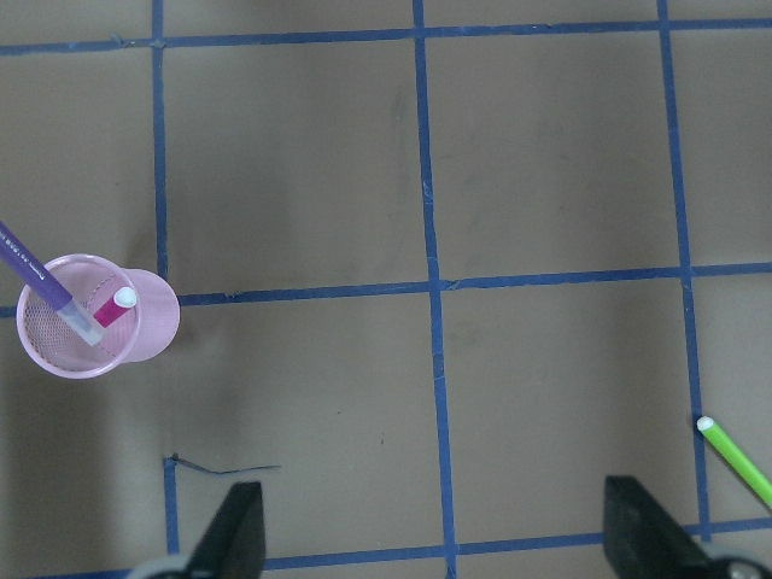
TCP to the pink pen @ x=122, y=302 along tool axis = 9.4 in
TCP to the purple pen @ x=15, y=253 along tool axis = 7.0 in
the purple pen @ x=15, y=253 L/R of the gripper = left
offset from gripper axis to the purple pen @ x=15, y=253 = left by 9.2 in and up by 2.3 in
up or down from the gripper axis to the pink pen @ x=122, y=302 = up
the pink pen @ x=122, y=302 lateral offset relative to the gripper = left by 7.9 in
